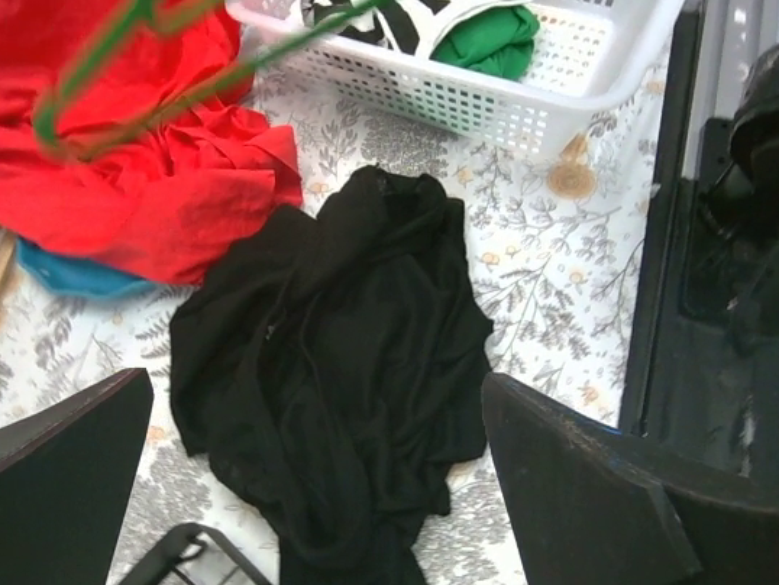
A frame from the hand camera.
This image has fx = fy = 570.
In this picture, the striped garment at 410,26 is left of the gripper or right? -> right
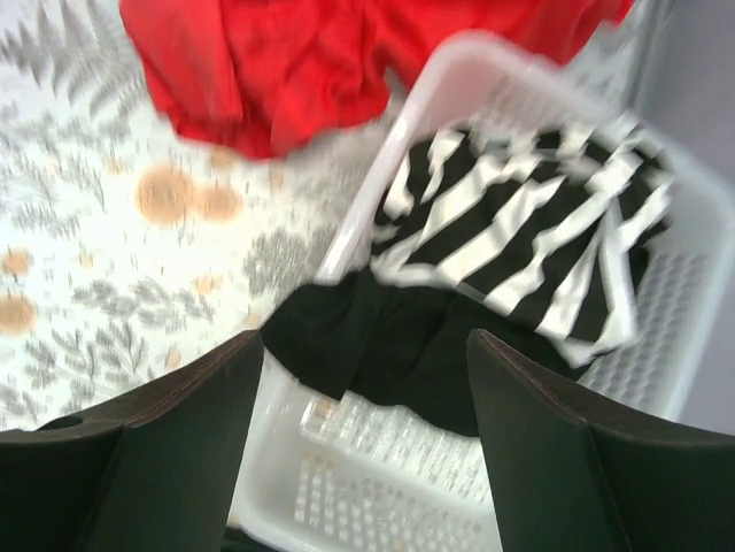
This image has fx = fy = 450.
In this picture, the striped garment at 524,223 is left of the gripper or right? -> right
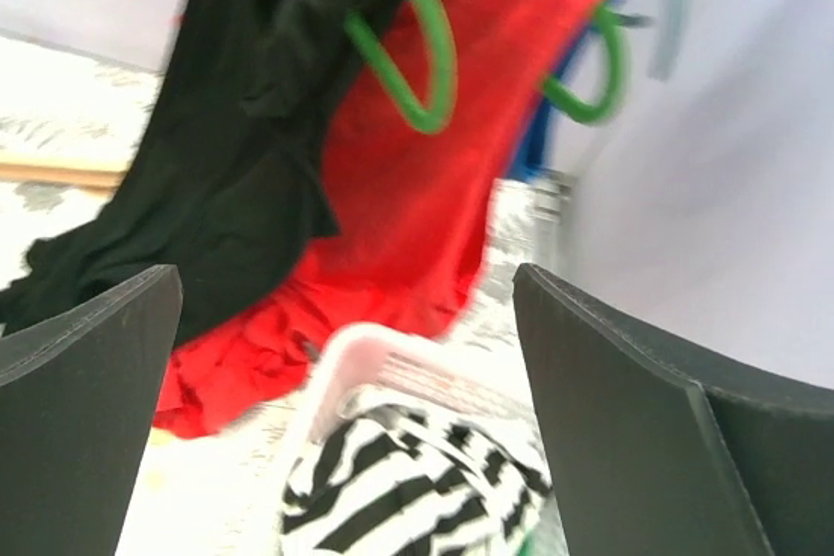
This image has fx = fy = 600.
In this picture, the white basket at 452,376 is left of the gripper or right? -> right
